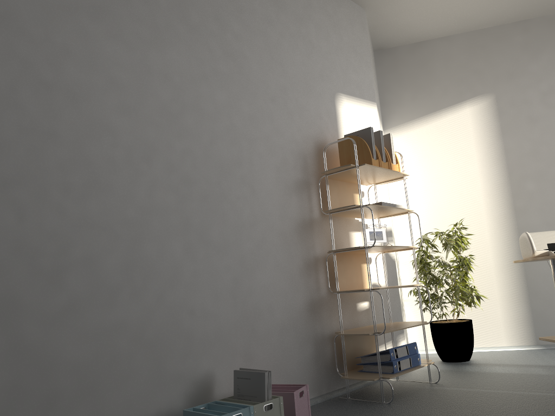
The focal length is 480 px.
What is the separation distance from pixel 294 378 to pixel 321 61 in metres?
2.20

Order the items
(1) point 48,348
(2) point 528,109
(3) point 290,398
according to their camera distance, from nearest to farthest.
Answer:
(1) point 48,348 → (3) point 290,398 → (2) point 528,109

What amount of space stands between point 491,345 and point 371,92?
8.02 ft

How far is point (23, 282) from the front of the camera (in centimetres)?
178

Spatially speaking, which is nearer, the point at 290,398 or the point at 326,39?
the point at 290,398

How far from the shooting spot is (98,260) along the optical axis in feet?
6.60

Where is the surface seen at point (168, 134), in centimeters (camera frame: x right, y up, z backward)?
(-54, 37, -239)

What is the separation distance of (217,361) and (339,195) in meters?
1.42

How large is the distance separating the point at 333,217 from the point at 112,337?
1737 mm

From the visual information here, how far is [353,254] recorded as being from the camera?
3.26 m

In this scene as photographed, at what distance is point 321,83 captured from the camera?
11.3ft

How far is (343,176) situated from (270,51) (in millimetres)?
936

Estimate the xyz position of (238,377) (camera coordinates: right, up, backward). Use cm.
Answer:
(-18, -79, -225)

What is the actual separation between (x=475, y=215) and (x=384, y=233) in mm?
1684

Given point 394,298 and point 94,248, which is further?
point 394,298

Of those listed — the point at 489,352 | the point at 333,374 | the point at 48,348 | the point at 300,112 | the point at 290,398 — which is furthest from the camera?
the point at 489,352

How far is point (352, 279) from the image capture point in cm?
320

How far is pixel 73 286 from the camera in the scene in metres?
1.92

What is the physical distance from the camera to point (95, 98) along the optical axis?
213 cm

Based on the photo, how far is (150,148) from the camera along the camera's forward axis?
7.55ft

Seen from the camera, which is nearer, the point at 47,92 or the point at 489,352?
the point at 47,92

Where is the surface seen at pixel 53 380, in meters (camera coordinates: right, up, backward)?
(-0.84, -0.65, -1.80)

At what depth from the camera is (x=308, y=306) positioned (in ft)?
9.61
